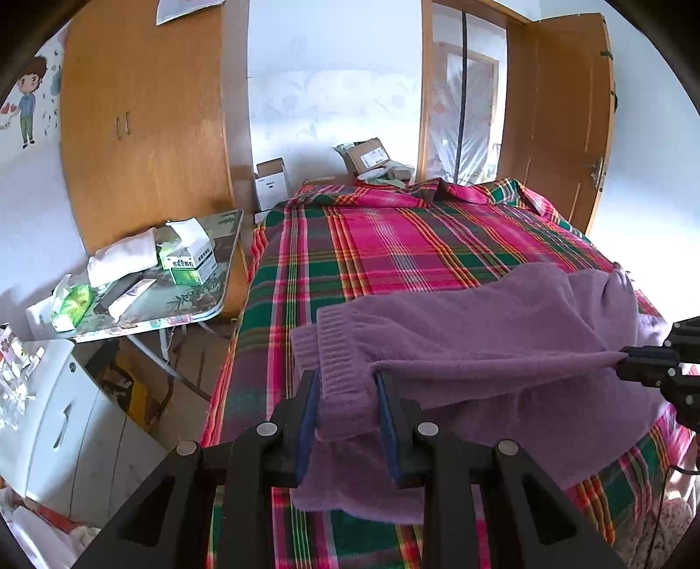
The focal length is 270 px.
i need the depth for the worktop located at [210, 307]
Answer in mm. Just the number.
467
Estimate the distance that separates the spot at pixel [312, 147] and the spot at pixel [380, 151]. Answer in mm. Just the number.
371
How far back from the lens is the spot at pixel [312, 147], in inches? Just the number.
50.2
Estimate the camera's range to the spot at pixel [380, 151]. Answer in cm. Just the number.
121.9
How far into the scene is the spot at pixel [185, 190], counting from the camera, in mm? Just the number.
788
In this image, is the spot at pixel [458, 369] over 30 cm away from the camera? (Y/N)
N
